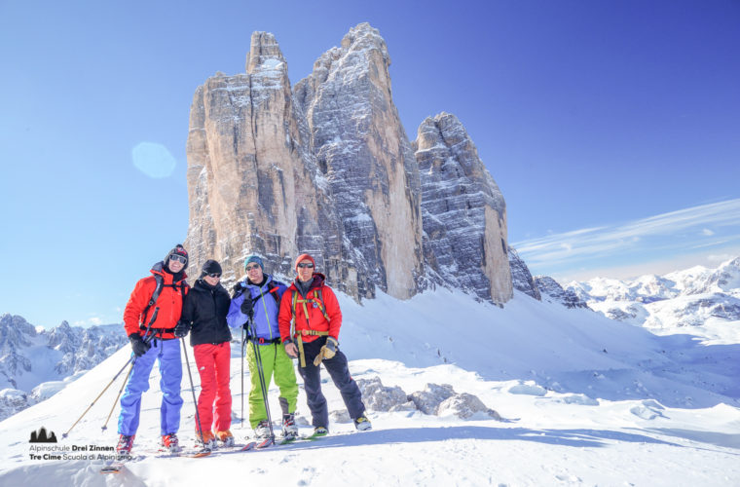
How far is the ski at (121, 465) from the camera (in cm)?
343.0
